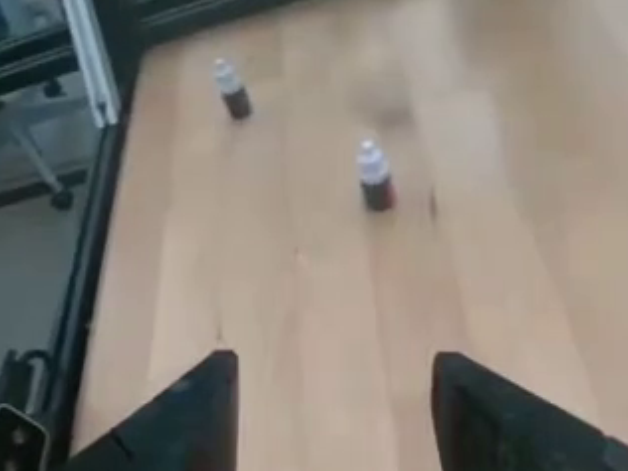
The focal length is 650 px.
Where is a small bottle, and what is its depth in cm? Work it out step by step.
Location: (374, 171)
Opposite edges: (368, 139), (382, 209)
Size in the image = √((382 - 368)² + (209 - 139)²) = 71 px
Real size ≈ 4.5 cm
Depth = focal length · real size / size in the image = 650 · 4.5 / 71 = 41.2 cm
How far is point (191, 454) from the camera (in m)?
0.07
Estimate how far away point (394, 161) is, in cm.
43.1
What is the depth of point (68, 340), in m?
0.42
